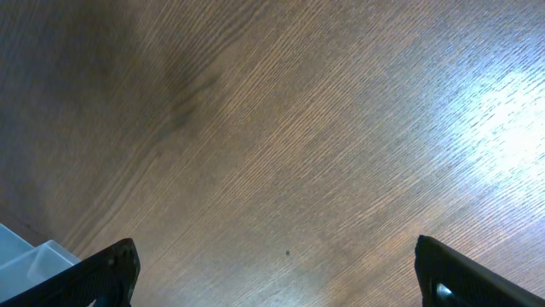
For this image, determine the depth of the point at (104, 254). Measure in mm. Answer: 82 mm
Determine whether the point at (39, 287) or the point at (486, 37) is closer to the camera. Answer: the point at (39, 287)
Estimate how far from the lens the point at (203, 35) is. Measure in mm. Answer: 235 mm
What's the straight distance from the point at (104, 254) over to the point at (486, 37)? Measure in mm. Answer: 265 mm
